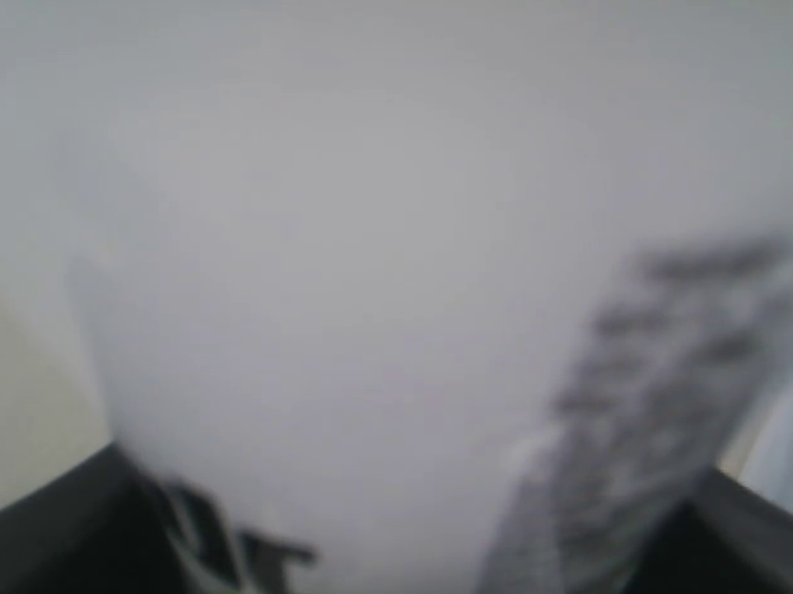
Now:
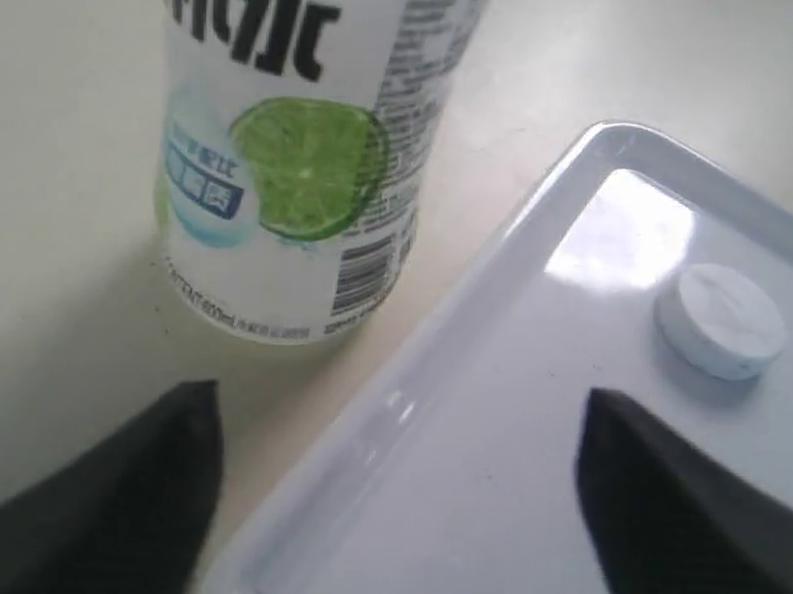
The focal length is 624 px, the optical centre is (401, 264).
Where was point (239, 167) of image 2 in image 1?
out of view
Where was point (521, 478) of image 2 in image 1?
out of view
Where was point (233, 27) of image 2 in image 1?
moved
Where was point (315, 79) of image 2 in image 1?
out of view
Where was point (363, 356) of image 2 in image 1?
out of view
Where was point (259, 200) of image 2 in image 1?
out of view
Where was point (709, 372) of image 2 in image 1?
out of view
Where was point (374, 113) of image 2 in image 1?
out of view
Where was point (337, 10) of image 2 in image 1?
moved
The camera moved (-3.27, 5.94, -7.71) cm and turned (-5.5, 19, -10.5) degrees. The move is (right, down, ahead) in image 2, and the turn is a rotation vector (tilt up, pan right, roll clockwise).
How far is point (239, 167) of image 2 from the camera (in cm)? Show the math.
Same point in image 1: out of view, so can't triangulate
Depth by eye ≈ 13.3 cm
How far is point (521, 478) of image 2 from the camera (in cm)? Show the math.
Same point in image 1: out of view, so can't triangulate
Depth by eye ≈ 17.3 cm
